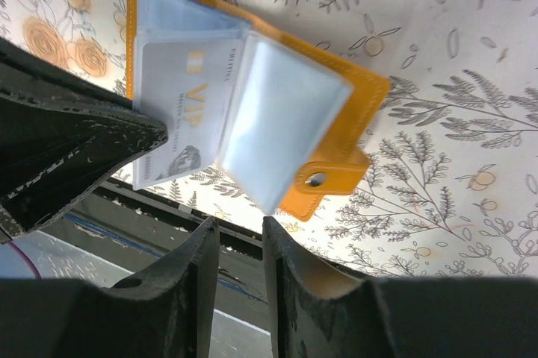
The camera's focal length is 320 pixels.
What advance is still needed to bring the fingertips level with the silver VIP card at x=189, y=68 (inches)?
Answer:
Around 2.3 inches
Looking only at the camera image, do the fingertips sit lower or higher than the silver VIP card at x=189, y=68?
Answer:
Lower
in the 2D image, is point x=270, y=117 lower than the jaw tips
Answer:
No
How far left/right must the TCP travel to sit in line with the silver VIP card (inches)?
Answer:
Left 1.0 inches
